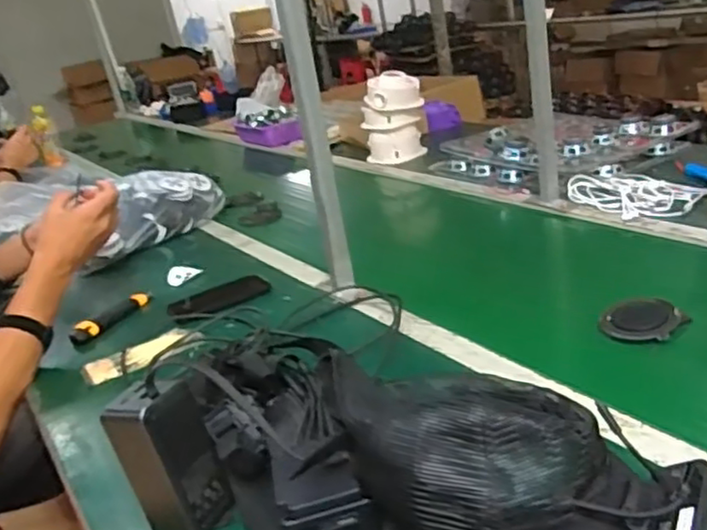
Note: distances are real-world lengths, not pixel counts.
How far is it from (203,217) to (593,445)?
112.3 cm

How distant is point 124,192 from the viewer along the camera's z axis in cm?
138.0

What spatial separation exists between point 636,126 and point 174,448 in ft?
3.761

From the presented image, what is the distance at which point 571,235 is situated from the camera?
3.837 ft

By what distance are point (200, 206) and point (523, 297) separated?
27.98 inches

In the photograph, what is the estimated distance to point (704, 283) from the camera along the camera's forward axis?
0.991 m

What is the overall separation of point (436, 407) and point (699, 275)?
0.714 meters

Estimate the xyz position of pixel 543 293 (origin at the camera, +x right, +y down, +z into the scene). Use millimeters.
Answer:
(373, 55, 1253)

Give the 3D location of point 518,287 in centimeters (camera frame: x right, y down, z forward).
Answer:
(34.4, 4.6, 133.4)

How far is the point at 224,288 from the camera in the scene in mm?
1115

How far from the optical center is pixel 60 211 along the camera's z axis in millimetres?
980

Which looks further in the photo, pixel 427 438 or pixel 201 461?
pixel 201 461

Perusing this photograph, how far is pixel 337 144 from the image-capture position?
193.3 cm

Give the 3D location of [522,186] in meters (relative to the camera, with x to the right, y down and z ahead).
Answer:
(0.334, -0.155, 1.268)

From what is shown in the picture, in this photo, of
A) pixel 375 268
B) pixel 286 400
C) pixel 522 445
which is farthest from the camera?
pixel 375 268

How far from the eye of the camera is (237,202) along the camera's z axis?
154.8 centimetres

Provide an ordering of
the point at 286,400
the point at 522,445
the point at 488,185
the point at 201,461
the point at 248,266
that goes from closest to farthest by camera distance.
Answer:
the point at 522,445 < the point at 201,461 < the point at 286,400 < the point at 248,266 < the point at 488,185

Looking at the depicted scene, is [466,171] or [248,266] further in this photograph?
[466,171]

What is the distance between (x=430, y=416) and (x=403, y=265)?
130.5 centimetres

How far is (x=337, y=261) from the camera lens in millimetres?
964

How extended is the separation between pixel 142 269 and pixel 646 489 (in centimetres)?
109.6

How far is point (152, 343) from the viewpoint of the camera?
36.55 inches

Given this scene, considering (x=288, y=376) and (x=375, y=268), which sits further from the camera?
(x=375, y=268)
